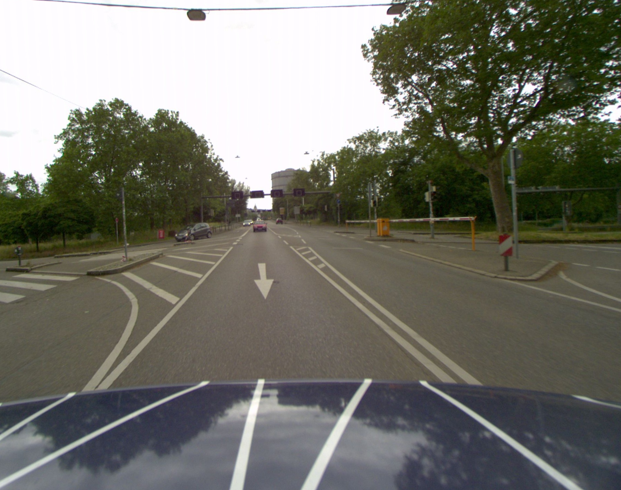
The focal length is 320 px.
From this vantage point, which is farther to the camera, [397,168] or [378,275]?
[397,168]

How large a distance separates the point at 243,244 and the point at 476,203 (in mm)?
24931

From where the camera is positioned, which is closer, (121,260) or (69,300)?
(69,300)

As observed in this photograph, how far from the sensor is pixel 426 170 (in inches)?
1376

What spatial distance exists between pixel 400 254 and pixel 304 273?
18.5 feet

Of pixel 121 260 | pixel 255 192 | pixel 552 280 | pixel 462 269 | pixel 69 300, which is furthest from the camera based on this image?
pixel 255 192

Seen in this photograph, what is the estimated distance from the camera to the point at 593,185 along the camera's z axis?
148 feet

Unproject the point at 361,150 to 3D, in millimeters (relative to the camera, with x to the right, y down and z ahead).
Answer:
(6582, -12914, 43948)

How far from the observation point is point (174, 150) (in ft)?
111

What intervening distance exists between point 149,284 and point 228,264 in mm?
3597

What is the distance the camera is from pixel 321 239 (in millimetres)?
23190

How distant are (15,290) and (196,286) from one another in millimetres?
5873

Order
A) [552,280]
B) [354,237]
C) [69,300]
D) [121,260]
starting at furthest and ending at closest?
[354,237] > [121,260] > [552,280] > [69,300]

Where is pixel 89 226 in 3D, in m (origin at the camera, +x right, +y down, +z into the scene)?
(-21.52, -1.73, 27.55)

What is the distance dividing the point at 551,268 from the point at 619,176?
1844 inches

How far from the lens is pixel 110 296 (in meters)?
7.05

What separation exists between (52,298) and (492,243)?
18.7 m

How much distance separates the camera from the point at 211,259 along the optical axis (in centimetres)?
1329

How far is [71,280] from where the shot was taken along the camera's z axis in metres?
9.41

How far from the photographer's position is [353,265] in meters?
10.9

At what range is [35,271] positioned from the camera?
11578mm

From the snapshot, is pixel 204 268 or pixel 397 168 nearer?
pixel 204 268

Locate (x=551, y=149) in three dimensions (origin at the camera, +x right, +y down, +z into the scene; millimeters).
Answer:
(31505, -12949, 47063)
